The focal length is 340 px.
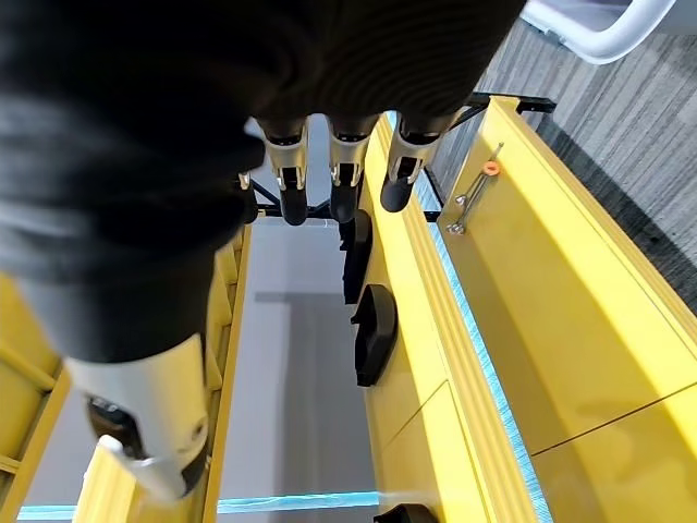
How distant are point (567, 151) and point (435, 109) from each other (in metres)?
0.909

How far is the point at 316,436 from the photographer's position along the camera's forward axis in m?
0.873

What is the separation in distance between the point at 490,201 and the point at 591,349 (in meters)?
0.397

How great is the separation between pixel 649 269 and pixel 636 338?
0.097m

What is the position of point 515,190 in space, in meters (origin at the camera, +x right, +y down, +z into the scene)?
(0.386, -0.185, 0.726)

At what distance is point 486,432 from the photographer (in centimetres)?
24.9

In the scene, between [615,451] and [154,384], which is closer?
[154,384]

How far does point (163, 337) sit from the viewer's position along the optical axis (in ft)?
0.207

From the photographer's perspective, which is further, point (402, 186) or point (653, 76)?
point (653, 76)

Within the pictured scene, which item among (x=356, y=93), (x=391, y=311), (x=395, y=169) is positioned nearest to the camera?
(x=356, y=93)

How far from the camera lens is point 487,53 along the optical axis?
68mm

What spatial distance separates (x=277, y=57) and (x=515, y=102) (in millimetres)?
952

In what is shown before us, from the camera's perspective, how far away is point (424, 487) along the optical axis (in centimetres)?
32.7

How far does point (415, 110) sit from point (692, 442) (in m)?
0.574

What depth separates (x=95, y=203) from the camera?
0.048 m

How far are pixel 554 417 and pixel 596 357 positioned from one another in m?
0.152

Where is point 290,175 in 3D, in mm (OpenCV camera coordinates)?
(-19, -47, 158)

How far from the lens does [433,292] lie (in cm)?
32.9

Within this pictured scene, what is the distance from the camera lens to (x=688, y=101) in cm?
54.2

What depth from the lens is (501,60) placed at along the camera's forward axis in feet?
3.257

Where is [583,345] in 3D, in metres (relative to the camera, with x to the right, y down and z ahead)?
(0.407, 0.110, 0.559)

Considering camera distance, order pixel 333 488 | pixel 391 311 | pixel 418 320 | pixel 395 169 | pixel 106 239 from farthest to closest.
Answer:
pixel 333 488
pixel 391 311
pixel 418 320
pixel 395 169
pixel 106 239

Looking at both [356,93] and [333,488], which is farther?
[333,488]
